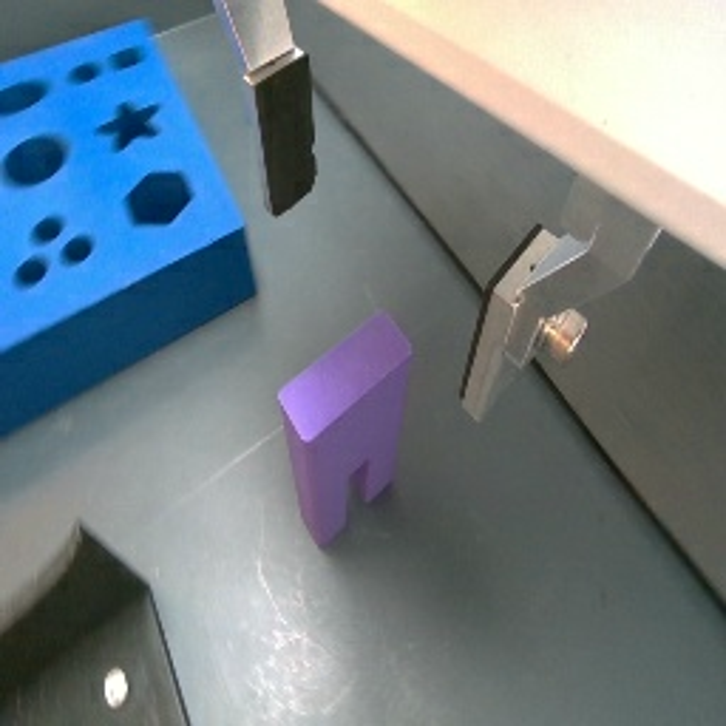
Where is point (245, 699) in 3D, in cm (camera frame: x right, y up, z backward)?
(-5.3, -12.2, -21.2)

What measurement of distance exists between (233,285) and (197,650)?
16.9 centimetres

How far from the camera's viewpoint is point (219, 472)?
0.261 meters

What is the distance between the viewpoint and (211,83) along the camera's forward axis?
1.414 ft

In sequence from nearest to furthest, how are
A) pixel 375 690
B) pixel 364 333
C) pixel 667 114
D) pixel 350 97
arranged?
pixel 667 114
pixel 364 333
pixel 375 690
pixel 350 97

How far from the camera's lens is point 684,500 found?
0.774ft

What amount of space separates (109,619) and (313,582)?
0.102 metres

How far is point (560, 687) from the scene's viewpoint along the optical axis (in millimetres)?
216

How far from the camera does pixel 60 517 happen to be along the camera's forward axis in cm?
24.8

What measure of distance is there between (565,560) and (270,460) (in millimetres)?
172

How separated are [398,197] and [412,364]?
124 millimetres

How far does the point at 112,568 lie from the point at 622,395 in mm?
276

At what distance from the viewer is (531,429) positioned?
0.903ft

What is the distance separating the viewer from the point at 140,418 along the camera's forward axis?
0.275 m

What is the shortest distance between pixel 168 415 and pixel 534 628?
229 millimetres

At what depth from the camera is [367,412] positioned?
180 mm

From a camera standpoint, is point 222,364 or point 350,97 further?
point 350,97

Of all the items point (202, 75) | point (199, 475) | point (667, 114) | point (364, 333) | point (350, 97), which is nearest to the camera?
point (667, 114)

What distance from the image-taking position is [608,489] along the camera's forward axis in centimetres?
25.9

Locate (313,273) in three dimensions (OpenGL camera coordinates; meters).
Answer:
(-0.030, 0.050, -0.328)

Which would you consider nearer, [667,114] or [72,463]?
[667,114]

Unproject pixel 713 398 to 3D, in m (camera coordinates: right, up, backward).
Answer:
(0.187, -0.014, -0.229)

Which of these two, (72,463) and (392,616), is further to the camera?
(72,463)
